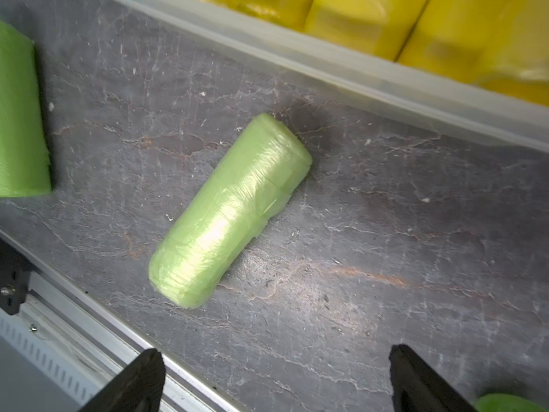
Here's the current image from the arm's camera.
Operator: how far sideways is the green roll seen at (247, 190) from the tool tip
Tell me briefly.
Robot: Looks like 0.7 in left.
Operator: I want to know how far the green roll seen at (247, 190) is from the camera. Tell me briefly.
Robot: About 6.5 in from the camera.
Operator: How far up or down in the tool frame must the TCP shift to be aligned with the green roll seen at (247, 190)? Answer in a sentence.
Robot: Move the gripper 1.2 in up.
